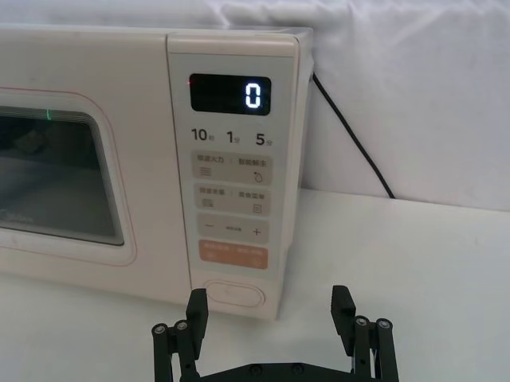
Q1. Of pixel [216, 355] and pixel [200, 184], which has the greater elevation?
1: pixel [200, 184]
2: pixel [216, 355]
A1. 1

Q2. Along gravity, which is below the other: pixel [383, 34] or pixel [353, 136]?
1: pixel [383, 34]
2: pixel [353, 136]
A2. 2

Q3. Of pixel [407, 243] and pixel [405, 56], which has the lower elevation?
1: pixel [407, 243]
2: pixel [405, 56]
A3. 1

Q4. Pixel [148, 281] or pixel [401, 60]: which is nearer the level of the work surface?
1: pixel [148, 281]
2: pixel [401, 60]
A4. 1

